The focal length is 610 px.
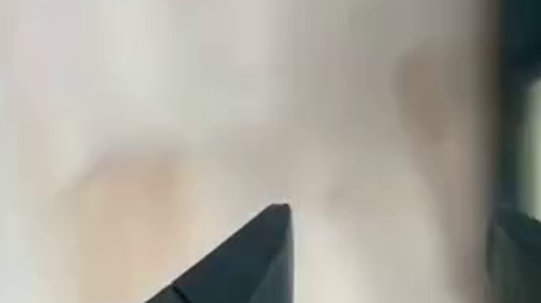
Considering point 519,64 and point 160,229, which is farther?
point 160,229

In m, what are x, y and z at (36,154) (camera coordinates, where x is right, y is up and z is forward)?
(-0.085, -0.001, 0.235)

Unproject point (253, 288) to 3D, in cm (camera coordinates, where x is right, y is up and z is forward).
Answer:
(-0.2, -1.6, 7.3)

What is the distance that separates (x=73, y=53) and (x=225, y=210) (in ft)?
0.260

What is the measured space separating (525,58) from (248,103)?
0.336 ft

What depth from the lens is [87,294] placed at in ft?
0.786

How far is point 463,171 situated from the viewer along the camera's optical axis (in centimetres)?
22.1

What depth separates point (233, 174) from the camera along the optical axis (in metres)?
0.230

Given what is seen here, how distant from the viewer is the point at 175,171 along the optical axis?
231 mm

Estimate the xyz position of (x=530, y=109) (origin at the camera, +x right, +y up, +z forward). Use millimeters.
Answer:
(96, 15, 215)

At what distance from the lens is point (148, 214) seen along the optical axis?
0.234 meters

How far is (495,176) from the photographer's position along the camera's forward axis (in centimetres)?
22.0

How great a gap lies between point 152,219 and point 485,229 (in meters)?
0.124

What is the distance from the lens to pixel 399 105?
22.1 centimetres

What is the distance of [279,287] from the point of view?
0.284 feet

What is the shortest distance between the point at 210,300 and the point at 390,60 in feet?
0.542

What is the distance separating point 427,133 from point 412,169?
14mm

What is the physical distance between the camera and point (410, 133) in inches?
8.73
